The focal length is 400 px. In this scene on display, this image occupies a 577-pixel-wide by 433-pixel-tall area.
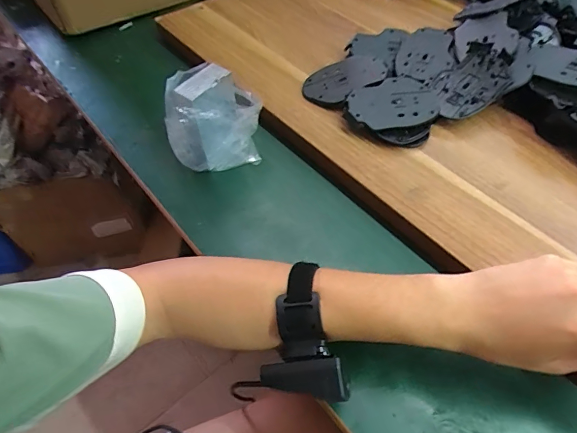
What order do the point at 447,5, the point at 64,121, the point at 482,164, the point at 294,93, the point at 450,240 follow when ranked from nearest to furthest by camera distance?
the point at 450,240, the point at 482,164, the point at 294,93, the point at 447,5, the point at 64,121

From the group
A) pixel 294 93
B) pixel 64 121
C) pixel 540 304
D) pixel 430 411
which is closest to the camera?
pixel 540 304

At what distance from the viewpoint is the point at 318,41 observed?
0.662 metres

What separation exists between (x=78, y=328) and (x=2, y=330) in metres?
0.045

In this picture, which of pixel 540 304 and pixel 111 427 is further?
pixel 111 427

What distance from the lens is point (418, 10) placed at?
718mm

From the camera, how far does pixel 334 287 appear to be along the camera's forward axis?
1.046 ft

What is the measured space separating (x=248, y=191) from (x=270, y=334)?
19.0 cm

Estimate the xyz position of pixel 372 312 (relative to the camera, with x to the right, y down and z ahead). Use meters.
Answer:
(0.062, 0.072, 0.300)

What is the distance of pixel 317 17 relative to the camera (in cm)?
66.6

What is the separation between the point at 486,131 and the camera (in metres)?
0.512

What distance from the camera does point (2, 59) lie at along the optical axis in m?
0.828

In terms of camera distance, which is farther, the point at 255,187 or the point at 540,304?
the point at 255,187

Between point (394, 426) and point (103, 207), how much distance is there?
0.911m

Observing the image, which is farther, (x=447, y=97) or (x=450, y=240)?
(x=447, y=97)

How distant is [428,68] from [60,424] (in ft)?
3.542

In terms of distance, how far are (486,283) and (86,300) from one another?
0.291 meters

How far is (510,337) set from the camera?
10.67 inches

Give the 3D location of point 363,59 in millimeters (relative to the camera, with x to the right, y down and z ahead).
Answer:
(100, -211, 538)

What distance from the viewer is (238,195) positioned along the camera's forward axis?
46.4 centimetres

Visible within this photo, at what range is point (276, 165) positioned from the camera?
49.7cm

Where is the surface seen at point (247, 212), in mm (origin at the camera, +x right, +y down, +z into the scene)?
(-46, -4, 448)

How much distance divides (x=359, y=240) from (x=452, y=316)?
15.7 cm
